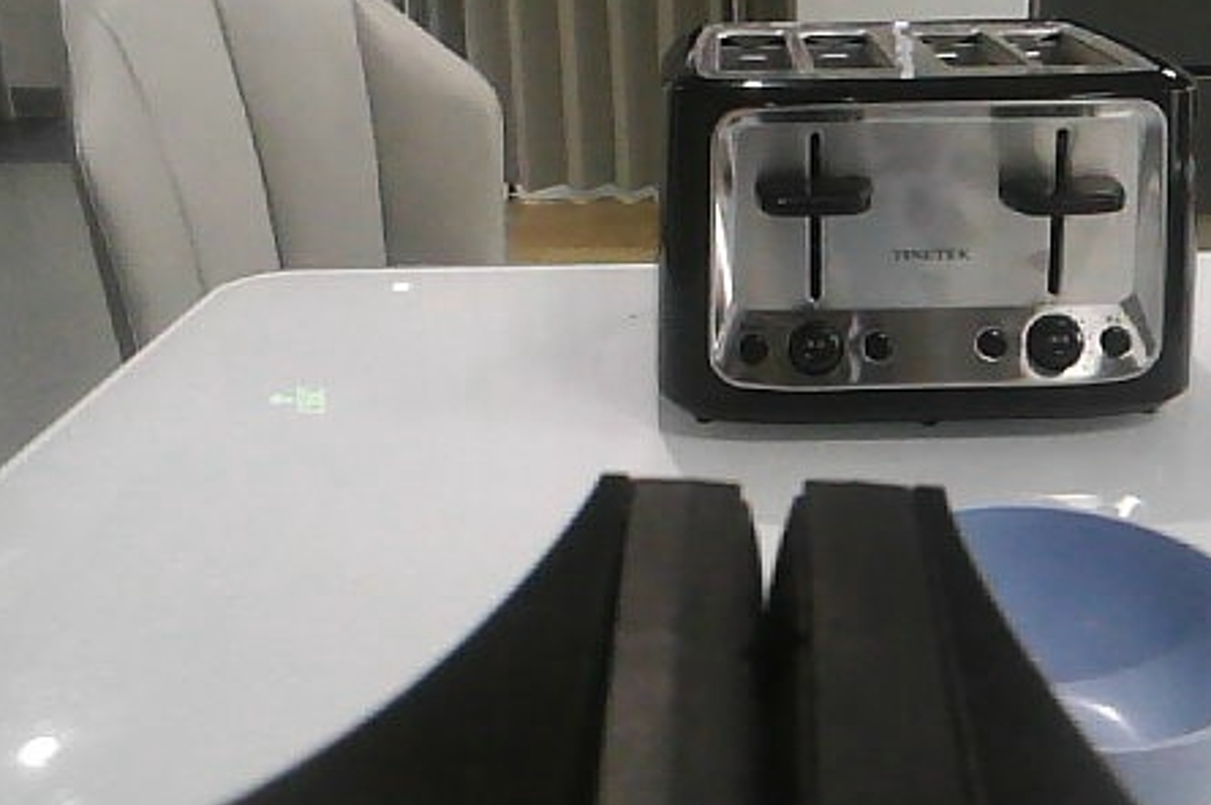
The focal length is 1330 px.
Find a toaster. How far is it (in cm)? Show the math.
Location: (926, 221)
Endpoints: (662, 221), (1193, 221)
Size in pixels = 1193 − 662 = 531 px
Actual size ≈ 25.3 cm
Distance = focal length × actual size ÷ size in pixels = 1330 × 25.3 ÷ 531 = 63.4 cm
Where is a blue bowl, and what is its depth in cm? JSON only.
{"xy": [1125, 648], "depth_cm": 44.3}
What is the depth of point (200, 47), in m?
1.52
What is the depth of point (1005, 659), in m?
0.09
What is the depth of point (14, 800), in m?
0.41
